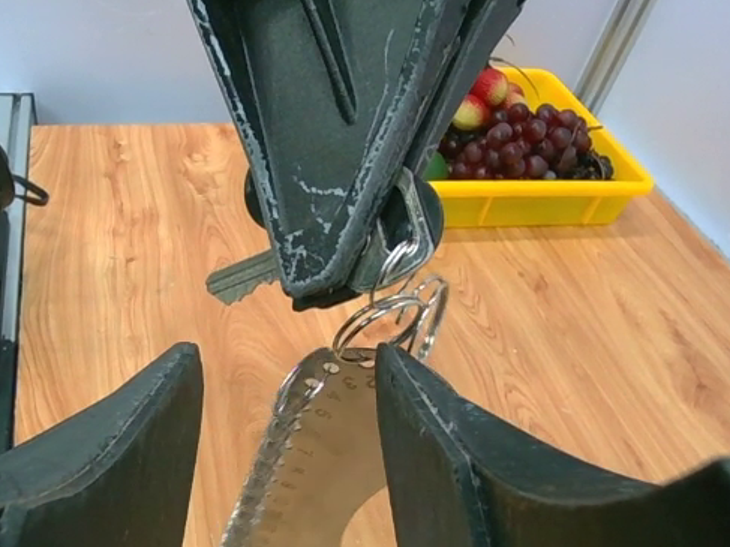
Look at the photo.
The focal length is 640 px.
distance from camera to the spot at pixel (679, 364): 597 millimeters
distance from camera to the spot at pixel (444, 495): 87 millimeters
distance from camera to the spot at pixel (332, 105): 131 millimeters
distance from camera to the spot at pixel (645, 352): 600 millimeters
